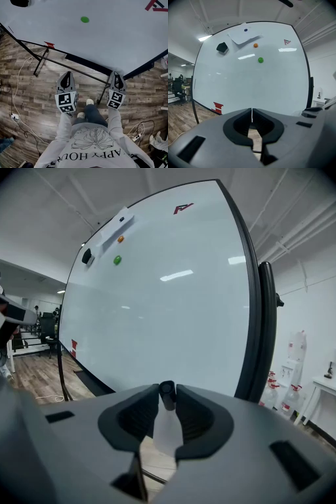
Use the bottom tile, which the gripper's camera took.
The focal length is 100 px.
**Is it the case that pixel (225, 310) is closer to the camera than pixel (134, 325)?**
Yes.

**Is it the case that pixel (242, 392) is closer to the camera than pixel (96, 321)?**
Yes.

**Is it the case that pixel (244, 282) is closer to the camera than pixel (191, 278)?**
Yes.

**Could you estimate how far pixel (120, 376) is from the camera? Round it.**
It's 9 inches away.

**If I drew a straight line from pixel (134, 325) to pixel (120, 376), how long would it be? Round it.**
My estimate is 5 inches.

